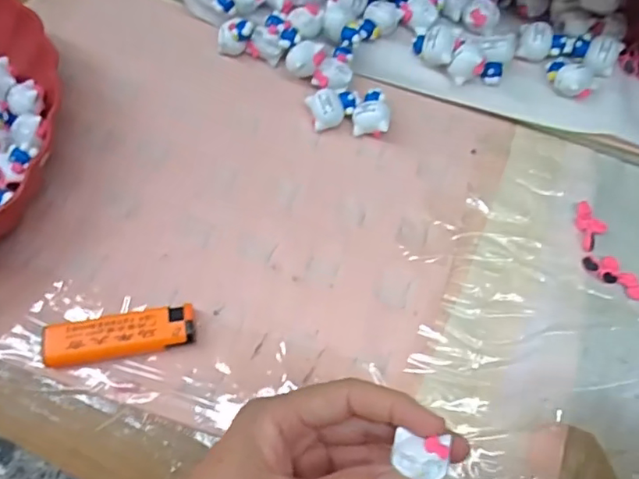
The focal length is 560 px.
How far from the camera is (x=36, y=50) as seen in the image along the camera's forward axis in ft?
1.244

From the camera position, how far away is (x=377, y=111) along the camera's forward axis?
1.209ft

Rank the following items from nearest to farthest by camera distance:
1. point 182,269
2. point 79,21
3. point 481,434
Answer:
point 481,434
point 182,269
point 79,21

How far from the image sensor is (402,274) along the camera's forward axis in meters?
0.343

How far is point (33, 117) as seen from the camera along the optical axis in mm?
361

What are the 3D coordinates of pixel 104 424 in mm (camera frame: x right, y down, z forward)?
(-116, 100, 308)

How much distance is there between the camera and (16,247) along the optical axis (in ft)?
1.144

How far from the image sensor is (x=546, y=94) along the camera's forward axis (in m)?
0.381

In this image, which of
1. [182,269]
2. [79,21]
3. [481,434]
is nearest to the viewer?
[481,434]

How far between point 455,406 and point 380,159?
167 mm

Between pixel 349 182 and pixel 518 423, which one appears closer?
pixel 518 423

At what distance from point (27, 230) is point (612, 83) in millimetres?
398

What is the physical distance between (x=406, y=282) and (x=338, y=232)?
0.177ft

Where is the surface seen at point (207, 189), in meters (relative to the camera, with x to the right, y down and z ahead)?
(-0.073, -0.032, 0.369)

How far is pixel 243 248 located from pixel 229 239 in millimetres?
11

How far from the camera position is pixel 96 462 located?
301 mm

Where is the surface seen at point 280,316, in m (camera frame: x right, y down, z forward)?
(-0.023, 0.046, 0.333)

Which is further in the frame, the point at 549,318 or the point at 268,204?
the point at 268,204

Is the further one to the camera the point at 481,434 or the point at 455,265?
the point at 455,265

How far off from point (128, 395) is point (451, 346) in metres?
0.185

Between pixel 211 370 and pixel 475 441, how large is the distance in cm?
15.0

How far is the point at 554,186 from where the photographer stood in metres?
0.369

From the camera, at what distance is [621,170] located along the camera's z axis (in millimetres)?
378
